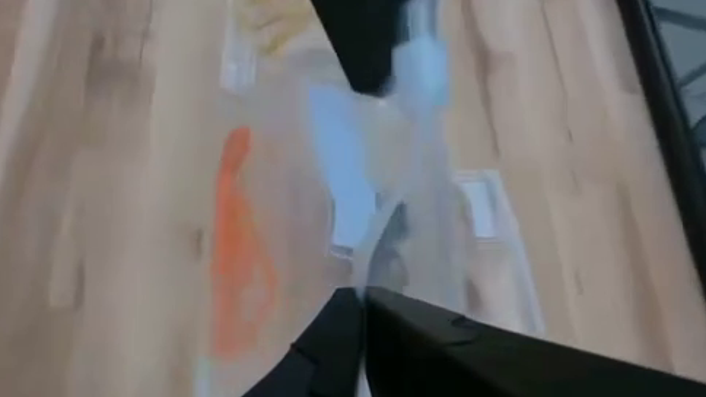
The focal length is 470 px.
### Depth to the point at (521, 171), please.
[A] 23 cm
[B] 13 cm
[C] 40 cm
C

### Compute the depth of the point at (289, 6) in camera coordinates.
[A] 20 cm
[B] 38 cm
B

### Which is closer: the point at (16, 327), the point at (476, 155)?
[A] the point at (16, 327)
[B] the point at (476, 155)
A

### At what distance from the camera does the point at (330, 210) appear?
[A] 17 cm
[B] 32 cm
B

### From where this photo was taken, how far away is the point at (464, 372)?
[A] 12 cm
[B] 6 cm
B

